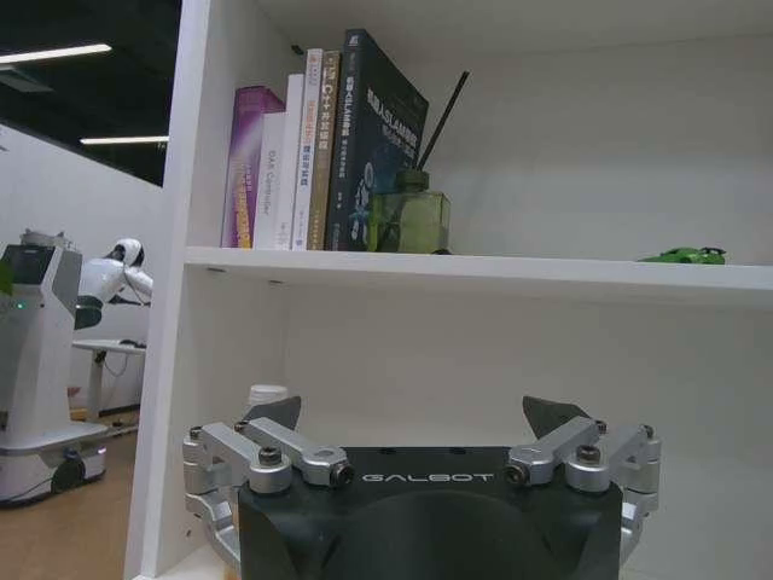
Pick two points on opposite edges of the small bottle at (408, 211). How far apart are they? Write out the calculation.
Real size ≈ 9.0 cm
Endpoints: (373, 209), (449, 214)
Size in pixels = √((449 - 373)² + (214 - 209)²) = 76 px
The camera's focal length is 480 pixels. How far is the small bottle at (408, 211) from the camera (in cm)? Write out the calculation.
Depth = focal length · real size / size in pixels = 480 · 9.0 / 76 = 56.8 cm
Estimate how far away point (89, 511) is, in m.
2.269
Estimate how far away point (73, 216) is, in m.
3.814
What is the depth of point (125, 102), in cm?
643.4
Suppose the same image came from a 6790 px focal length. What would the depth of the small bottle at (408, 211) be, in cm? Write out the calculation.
Depth = focal length · real size / size in pixels = 6790 · 9.0 / 76 = 804.1 cm
